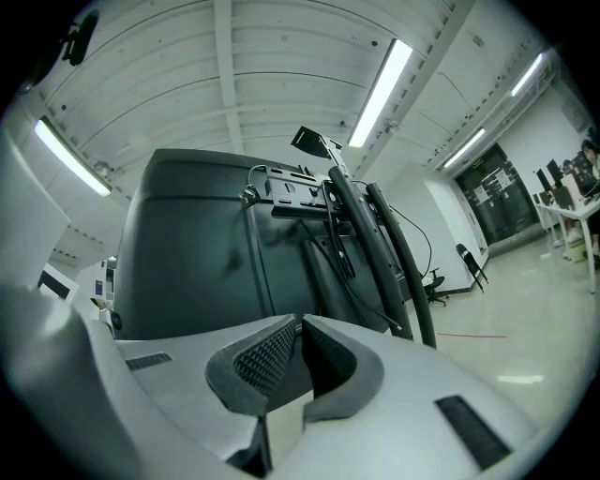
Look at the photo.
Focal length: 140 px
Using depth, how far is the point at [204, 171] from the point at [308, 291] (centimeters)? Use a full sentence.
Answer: The segment joining the point at [204, 171] and the point at [308, 291] has a length of 41.4 cm.
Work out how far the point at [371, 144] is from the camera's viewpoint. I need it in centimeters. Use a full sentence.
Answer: The point at [371, 144] lies at roughly 183.8 cm from the camera.
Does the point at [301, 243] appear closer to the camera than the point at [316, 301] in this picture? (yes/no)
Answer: no
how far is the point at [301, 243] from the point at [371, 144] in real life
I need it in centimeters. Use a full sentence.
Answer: The real-world distance between the point at [371, 144] and the point at [301, 243] is approximately 245.0 cm.
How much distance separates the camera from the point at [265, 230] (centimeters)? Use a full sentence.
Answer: From the lens, the point at [265, 230] is about 33.1 cm away.
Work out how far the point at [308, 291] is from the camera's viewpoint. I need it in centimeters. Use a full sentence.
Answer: The camera is separated from the point at [308, 291] by 31.7 cm.
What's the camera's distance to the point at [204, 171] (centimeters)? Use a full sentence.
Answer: Measured from the camera, the point at [204, 171] is 31.7 cm away.
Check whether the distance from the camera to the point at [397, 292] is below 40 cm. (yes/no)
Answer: yes
